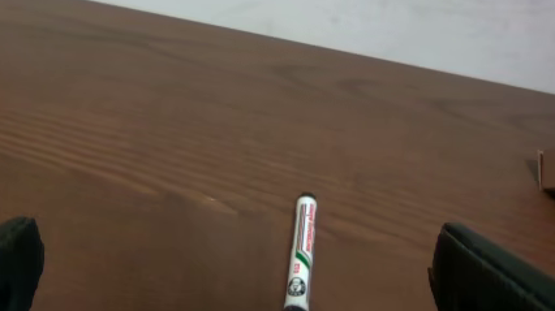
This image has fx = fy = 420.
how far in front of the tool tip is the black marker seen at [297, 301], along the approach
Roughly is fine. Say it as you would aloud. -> One hundred one millimetres.
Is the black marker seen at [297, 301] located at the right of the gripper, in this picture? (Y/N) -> Y.
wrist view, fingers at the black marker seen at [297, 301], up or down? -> Down.
